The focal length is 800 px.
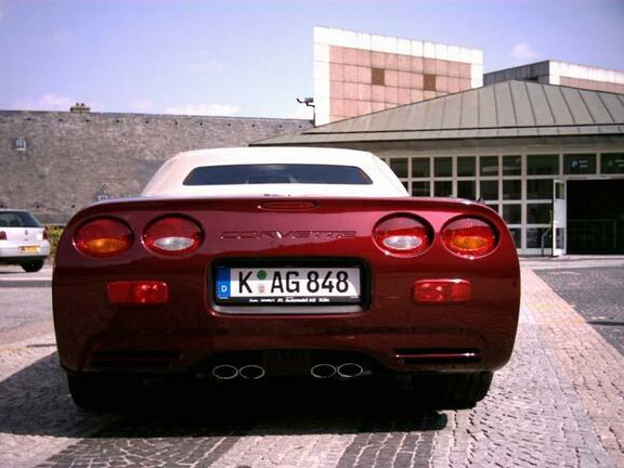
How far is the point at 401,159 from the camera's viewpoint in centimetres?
2464

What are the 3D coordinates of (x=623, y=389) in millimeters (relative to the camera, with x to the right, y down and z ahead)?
(1763, 880, 4562)

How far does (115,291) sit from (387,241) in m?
1.14

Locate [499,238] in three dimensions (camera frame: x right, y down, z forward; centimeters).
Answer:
(81, 2, 347)

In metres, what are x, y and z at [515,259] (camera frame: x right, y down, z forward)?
(0.87, 0.11, 3.46)

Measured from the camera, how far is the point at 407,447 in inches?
130

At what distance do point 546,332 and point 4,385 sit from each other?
14.7 ft

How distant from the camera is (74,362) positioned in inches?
135

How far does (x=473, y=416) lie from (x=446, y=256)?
1.00 meters

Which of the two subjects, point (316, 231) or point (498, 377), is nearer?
point (316, 231)

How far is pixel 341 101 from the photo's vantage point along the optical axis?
1464 inches

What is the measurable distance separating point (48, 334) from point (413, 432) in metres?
4.56

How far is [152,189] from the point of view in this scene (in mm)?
4563

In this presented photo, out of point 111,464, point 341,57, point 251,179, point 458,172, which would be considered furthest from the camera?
point 341,57

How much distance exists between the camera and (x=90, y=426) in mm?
3736

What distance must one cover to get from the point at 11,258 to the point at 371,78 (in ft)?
79.4

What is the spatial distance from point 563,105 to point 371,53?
1519 cm

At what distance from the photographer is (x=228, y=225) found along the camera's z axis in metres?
3.33

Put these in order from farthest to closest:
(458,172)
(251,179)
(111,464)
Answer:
(458,172) > (251,179) > (111,464)

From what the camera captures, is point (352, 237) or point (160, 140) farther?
point (160, 140)

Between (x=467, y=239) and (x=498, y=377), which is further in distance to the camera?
(x=498, y=377)

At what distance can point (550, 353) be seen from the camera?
585 cm

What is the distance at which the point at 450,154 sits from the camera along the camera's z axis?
24.1 meters
